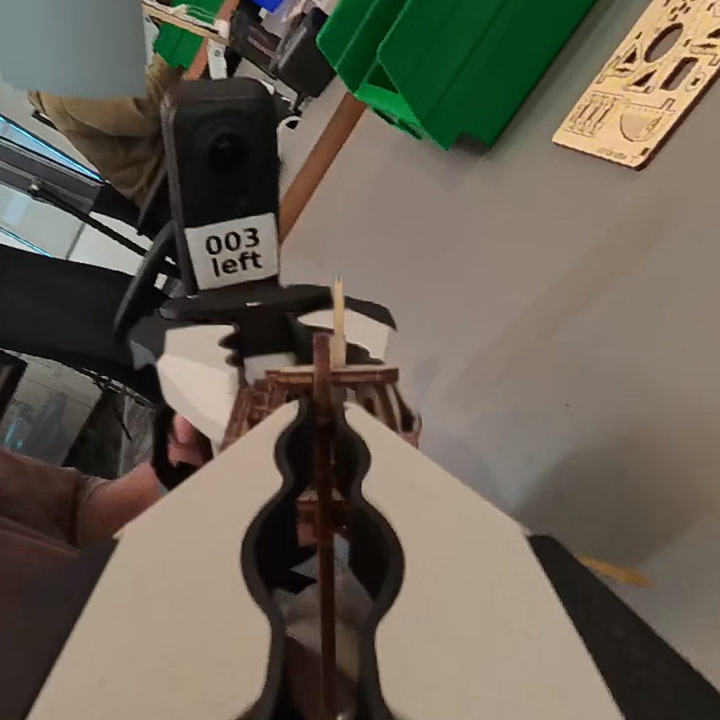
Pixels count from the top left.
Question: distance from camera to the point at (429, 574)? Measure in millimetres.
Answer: 86 millimetres.

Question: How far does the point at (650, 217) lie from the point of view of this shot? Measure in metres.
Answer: 0.332 metres.

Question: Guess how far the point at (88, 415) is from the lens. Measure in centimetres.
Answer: 452.7 centimetres.

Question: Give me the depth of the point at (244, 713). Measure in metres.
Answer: 0.064 metres.

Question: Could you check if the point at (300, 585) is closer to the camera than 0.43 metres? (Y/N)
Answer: Y.

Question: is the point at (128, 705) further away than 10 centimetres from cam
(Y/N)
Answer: N.

